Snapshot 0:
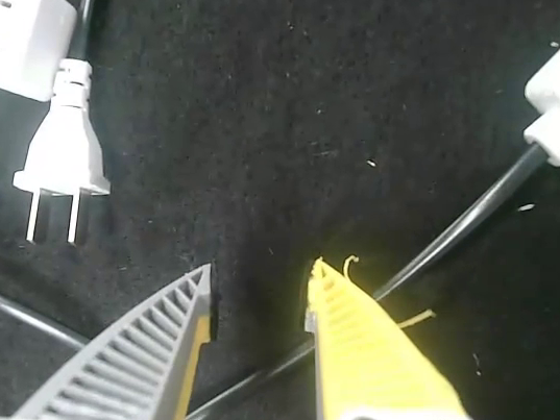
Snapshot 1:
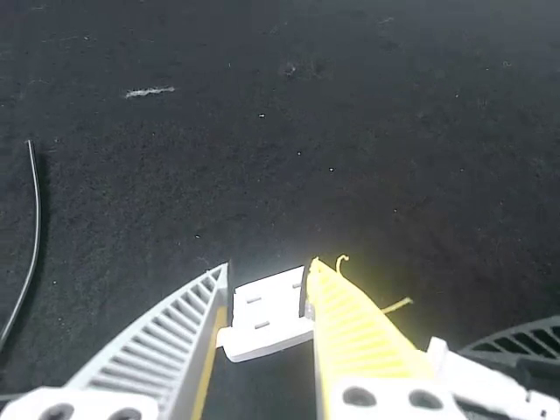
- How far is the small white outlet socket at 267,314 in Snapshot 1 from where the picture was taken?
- It's about 6.8 in away.
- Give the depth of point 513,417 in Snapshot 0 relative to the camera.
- The camera is 4.9 in from point 513,417 in Snapshot 0.
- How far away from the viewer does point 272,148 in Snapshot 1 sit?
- About 10.0 in.
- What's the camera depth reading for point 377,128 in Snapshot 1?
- Depth: 10.5 in.
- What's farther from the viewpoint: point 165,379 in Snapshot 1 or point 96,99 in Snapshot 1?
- Point 96,99 in Snapshot 1 lies farther out.
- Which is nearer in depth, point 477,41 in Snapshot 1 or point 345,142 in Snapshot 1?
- Point 345,142 in Snapshot 1 is closer.
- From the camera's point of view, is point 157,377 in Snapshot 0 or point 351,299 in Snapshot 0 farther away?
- Point 351,299 in Snapshot 0.
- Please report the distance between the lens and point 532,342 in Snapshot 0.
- I'd say 4.8 in.
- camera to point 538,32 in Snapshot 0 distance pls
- Close to 4.8 in.
